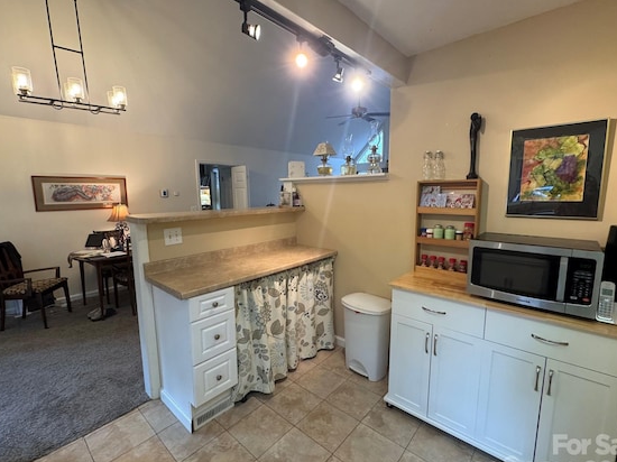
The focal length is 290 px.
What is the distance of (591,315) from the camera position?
1.31 m

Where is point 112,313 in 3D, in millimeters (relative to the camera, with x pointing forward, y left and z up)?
(3527, 2410, -1016)

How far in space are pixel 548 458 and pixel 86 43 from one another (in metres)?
4.96

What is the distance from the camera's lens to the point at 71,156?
12.6 ft

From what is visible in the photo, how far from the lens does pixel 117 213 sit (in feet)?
13.2

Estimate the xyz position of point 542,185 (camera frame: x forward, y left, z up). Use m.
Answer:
(1.68, -1.38, 0.27)

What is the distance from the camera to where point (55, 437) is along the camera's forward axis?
5.74ft

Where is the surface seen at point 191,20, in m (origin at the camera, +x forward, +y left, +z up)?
(3.17, 1.30, 2.33)

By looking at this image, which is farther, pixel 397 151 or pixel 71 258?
pixel 71 258

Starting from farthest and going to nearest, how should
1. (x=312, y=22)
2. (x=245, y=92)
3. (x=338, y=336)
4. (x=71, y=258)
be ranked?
(x=245, y=92) → (x=71, y=258) → (x=338, y=336) → (x=312, y=22)

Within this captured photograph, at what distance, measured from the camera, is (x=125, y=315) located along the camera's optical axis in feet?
11.4

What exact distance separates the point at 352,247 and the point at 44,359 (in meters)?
2.95

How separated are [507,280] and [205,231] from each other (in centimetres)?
200

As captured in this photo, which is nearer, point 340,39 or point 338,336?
point 340,39

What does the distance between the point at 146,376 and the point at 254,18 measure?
342 cm

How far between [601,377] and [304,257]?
5.98 ft

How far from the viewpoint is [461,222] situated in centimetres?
201

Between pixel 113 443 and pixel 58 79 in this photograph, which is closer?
pixel 113 443

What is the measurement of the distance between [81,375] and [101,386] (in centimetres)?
30

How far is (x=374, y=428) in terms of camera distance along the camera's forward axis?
1.81m

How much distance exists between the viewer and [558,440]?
1383mm

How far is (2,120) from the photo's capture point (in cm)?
333

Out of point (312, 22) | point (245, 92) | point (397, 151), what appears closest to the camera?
point (312, 22)
